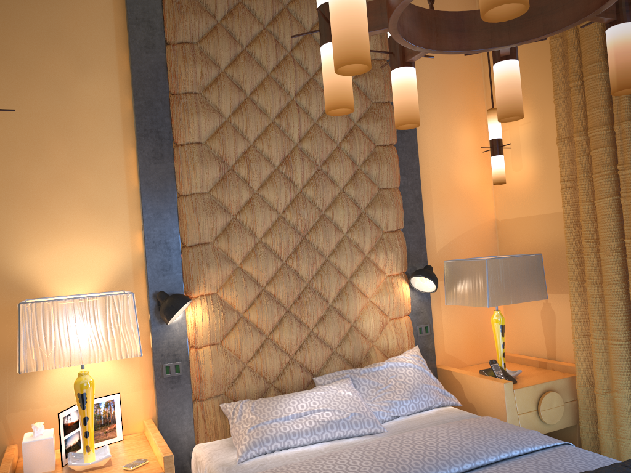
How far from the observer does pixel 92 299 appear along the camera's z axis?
2427mm

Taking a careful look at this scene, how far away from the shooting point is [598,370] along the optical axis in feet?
10.5

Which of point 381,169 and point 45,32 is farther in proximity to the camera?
point 381,169

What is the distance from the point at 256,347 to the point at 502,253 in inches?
80.8

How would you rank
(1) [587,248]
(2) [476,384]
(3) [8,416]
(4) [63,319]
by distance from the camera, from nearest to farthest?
(4) [63,319] → (3) [8,416] → (1) [587,248] → (2) [476,384]

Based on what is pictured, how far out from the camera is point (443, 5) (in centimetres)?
407

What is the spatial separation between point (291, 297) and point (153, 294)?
0.82 m

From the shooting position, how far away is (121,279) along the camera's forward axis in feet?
9.95

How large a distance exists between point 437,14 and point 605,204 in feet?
6.23

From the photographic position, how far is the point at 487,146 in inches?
165

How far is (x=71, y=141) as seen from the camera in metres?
2.96

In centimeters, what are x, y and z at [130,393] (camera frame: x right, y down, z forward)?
(-102, 80, 302)

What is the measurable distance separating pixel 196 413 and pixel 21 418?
0.88 metres

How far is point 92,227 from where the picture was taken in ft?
9.79

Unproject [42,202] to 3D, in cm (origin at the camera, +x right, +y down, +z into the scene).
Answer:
(-144, -24, 289)

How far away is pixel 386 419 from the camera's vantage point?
3.14 metres

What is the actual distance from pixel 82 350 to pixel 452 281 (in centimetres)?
229

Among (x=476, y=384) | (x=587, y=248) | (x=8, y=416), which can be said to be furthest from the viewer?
(x=476, y=384)

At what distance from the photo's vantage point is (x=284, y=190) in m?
3.36

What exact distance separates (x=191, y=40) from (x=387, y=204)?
1.59 metres

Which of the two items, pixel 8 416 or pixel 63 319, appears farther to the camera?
pixel 8 416

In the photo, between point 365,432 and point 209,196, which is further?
point 209,196

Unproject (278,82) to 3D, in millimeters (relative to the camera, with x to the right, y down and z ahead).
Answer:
(-233, -1036, 3413)
